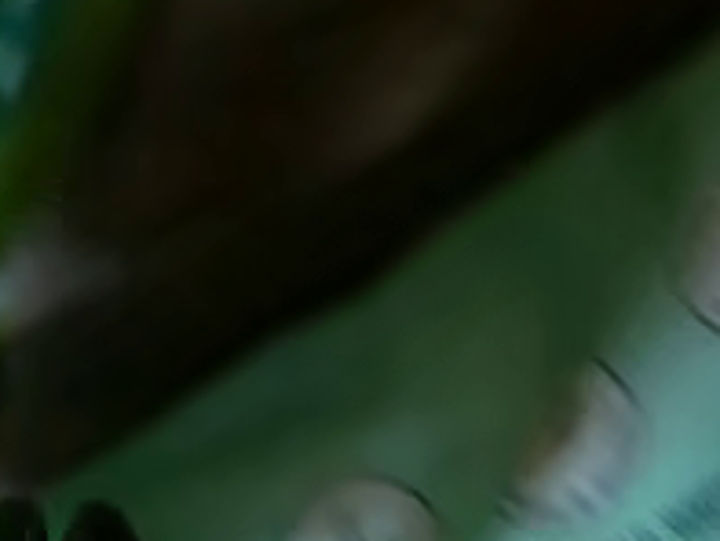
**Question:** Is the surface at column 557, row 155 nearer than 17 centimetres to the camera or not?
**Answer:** yes

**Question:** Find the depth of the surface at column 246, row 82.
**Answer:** 10.5 centimetres

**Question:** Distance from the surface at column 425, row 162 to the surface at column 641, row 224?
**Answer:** 1.9 centimetres

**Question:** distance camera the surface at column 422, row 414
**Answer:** 10.7 centimetres

